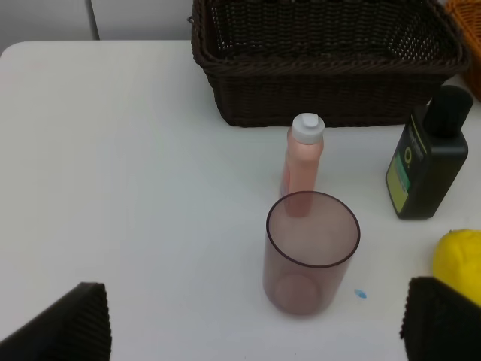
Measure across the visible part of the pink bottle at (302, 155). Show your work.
True span ~ 3.1 cm
Edge pixels: (285, 153), (319, 158)
Span in the image = sqrt((319 - 285)**2 + (158 - 153)**2) = 34 px
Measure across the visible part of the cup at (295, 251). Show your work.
True span ~ 6.5 cm
Edge pixels: (265, 250), (351, 255)
Span in the image = sqrt((351 - 265)**2 + (255 - 250)**2) = 86 px
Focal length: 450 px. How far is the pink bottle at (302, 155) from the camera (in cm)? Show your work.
Distance from the camera = focal length * true span / span in the image = 450 * 3.1 / 34 = 41.0 cm
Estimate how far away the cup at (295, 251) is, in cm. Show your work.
Distance from the camera = focal length * true span / span in the image = 450 * 6.5 / 86 = 34.0 cm
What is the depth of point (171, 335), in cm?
39.1
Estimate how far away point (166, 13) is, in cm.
71.2
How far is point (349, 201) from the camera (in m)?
0.49
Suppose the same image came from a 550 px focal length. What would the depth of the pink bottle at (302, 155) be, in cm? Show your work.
Distance from the camera = focal length * true span / span in the image = 550 * 3.1 / 34 = 50.1 cm
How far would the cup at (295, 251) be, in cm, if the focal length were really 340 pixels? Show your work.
Distance from the camera = focal length * true span / span in the image = 340 * 6.5 / 86 = 25.7 cm
